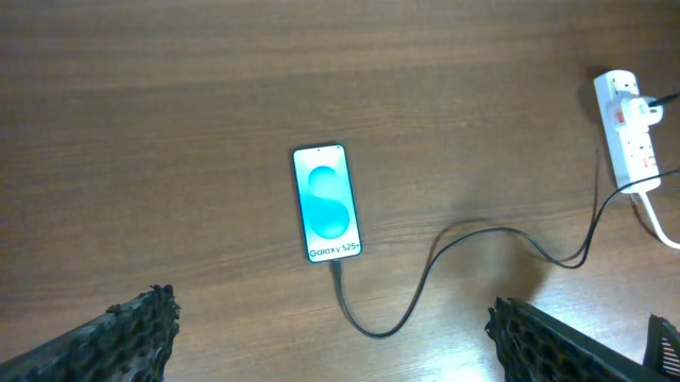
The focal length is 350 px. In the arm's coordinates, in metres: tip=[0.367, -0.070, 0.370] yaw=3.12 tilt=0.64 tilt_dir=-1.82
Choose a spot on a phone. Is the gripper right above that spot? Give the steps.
Phone: pixel (320, 160)
Going straight down, the gripper lands at: (291, 263)
Error right in the picture: about 0.035 m
Error up in the picture: about 0.143 m
Picture right, in the arm's axes = (cos(yaw), sin(yaw)) = (cos(3.12), sin(3.12)) = (-1.000, 0.022)
Picture up, in the arm's axes = (-sin(yaw), cos(yaw)) = (-0.022, -1.000)
Move = error right * picture right + error up * picture up = 0.035 * (-1.000, 0.022) + 0.143 * (-0.022, -1.000) = (-0.038, -0.142) m
Goal = tip + move = (0.367, -0.070) + (-0.038, -0.142) = (0.329, -0.212) m
Distance to move = sqrt((-0.038)^2 + (-0.142)^2) = 0.147 m
Lined up (within 0.02 m)? 0.147 >= 0.02, so no
